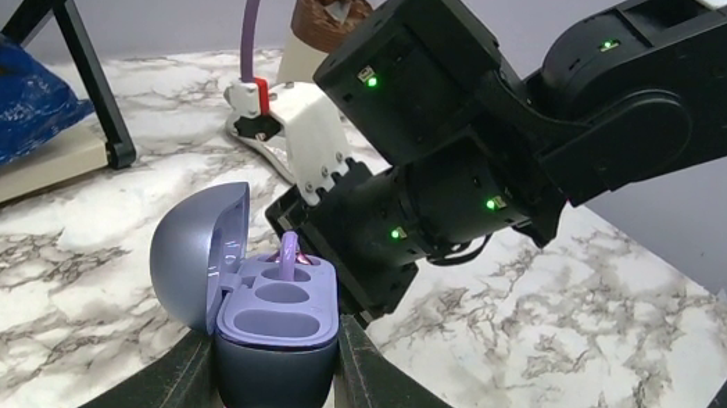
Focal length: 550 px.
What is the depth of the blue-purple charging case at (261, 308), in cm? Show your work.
Actual span: about 5.5 cm
Edge pixels: (190, 196), (322, 404)
Span in the image = sqrt((322 - 190)^2 + (404 - 196)^2) = 246 px
Depth = focal length * actual span / span in the image = 550 * 5.5 / 246 = 12.3 cm
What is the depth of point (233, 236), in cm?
14.9
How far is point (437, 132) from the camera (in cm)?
25.0
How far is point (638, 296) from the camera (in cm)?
57.7
